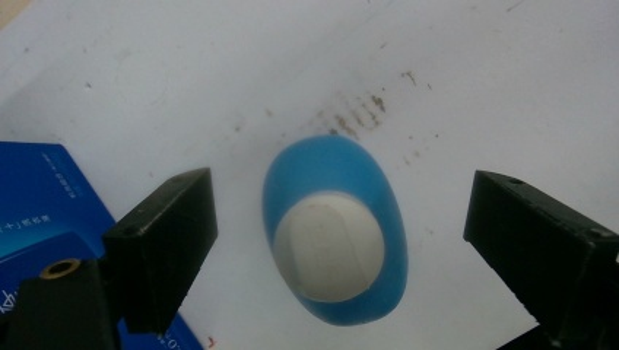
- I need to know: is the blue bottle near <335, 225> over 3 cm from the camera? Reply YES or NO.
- YES
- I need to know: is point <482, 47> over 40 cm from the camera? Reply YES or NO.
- NO
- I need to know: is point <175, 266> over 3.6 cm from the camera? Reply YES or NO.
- YES
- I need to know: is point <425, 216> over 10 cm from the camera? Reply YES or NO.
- YES
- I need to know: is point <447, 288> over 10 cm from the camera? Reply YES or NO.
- YES
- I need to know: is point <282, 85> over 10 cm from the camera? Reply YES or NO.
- YES
